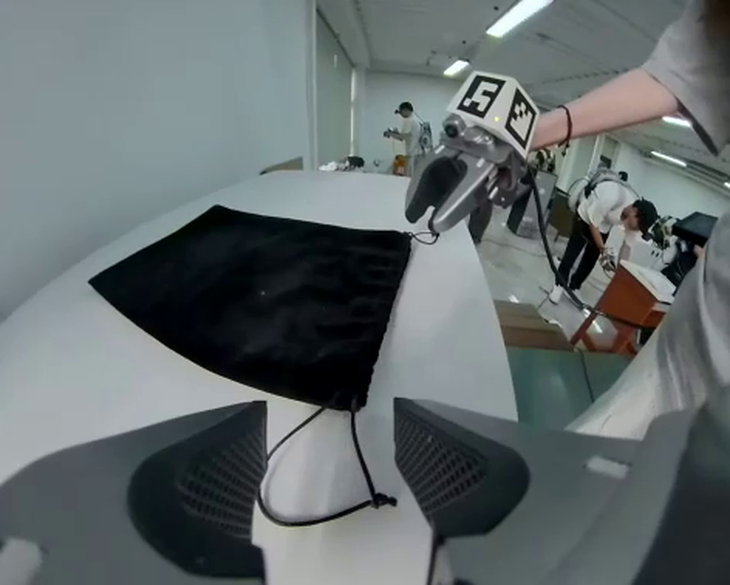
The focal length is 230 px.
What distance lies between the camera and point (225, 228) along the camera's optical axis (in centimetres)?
31.2

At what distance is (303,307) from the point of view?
0.661 ft

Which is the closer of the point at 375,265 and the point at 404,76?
the point at 375,265

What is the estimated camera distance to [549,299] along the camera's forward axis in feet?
6.937

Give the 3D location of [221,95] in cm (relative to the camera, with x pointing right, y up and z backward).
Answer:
(-50.2, 72.9, -58.7)

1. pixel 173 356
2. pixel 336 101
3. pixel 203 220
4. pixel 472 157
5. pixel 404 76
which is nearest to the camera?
pixel 173 356

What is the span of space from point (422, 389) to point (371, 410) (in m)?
0.039

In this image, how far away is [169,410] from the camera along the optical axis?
0.376 feet

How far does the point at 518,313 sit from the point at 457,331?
1.942 meters

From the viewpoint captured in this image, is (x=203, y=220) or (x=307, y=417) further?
(x=203, y=220)

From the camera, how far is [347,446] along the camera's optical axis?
12.2 cm

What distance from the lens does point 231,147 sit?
0.729 metres

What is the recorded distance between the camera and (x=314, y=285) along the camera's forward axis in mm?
226

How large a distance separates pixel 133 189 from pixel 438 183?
67.4cm

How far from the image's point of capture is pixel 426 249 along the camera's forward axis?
0.311 m

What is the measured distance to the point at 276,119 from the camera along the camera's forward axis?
1.026 meters

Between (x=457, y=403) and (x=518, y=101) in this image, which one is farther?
(x=518, y=101)

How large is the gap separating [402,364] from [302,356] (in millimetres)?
75

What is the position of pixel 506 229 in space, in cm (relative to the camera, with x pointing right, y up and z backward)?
(231.1, 98.6, -346.4)

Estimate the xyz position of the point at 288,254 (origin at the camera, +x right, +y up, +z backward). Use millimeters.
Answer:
(-91, 46, -266)

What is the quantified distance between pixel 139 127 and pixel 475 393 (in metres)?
0.815

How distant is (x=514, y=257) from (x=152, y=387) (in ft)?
11.044

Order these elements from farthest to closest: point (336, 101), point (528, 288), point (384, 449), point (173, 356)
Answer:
point (336, 101) → point (528, 288) → point (173, 356) → point (384, 449)
